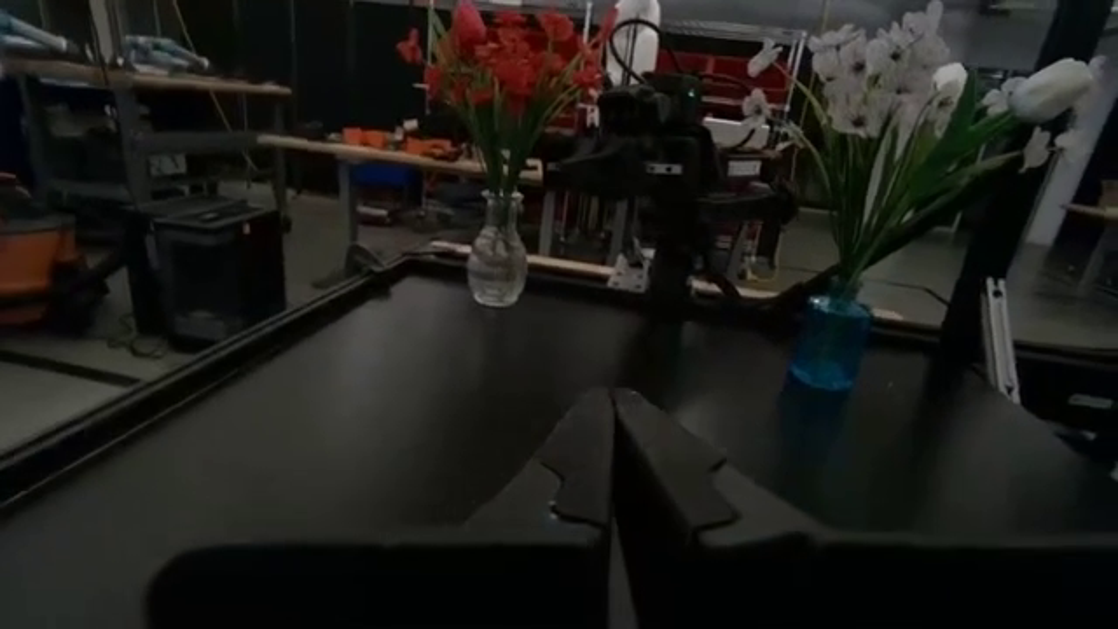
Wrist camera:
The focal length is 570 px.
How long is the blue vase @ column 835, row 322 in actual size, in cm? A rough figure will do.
10 centimeters

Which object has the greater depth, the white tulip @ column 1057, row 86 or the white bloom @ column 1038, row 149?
the white bloom

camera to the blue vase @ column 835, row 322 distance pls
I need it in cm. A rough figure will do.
56 centimeters

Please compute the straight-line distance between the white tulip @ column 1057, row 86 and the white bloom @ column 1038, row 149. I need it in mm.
119 millimeters

